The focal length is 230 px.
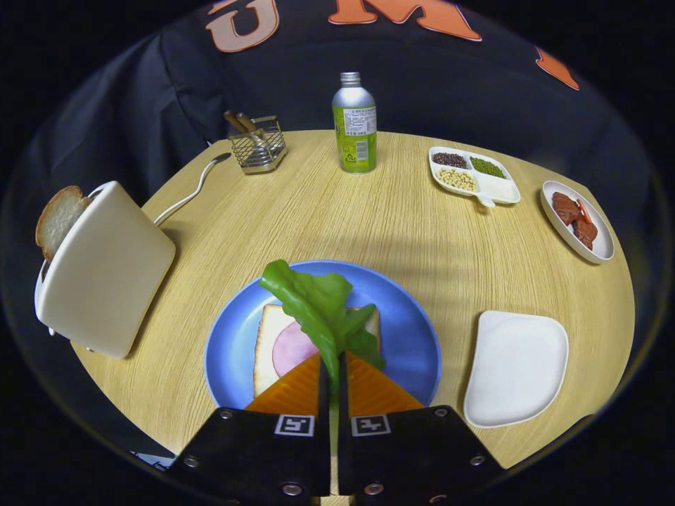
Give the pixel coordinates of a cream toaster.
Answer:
(107, 270)

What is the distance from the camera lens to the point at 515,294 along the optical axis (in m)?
0.203

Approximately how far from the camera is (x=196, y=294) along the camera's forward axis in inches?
9.72

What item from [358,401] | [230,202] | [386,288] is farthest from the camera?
[230,202]

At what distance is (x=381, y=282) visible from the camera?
0.668 ft

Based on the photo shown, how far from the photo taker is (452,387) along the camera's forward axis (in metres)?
0.155

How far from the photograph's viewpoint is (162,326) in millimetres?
217

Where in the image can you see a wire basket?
[258, 146]

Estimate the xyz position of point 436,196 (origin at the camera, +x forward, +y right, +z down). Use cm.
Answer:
(31.4, 14.8, -9.8)

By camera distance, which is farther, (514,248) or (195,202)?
(195,202)

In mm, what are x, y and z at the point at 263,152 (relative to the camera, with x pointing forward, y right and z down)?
(361, -131, -208)

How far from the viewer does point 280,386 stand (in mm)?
94

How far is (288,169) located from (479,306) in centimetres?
39.2

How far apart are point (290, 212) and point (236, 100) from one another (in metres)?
0.711

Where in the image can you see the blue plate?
(406, 309)

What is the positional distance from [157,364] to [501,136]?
2.745ft

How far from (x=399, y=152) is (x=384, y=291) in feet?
1.150

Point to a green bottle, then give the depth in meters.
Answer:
(355, 133), 0.293 meters

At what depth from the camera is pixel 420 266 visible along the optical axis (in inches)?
9.59

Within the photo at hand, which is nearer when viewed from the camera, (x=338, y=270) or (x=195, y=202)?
(x=338, y=270)

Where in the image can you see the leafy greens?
(316,302)

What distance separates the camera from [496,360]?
0.523 ft

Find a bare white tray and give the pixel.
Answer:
(517, 369)
